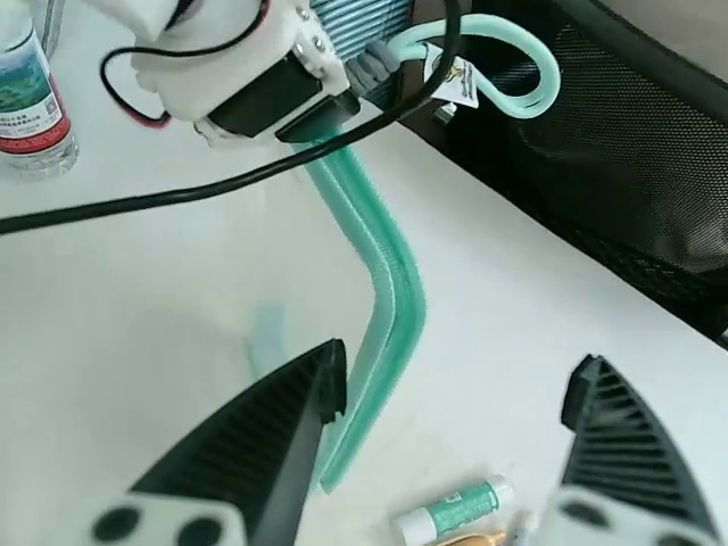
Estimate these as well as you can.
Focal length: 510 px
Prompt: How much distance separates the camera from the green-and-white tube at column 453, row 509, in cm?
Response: Roughly 33.2 cm

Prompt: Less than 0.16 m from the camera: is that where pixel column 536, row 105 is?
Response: No

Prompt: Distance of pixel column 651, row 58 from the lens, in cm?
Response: Roughly 50.6 cm

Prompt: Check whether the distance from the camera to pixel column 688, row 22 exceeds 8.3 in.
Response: Yes

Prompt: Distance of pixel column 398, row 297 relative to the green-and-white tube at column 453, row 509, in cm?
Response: Roughly 20.2 cm

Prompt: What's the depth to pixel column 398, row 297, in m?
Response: Roughly 0.195 m

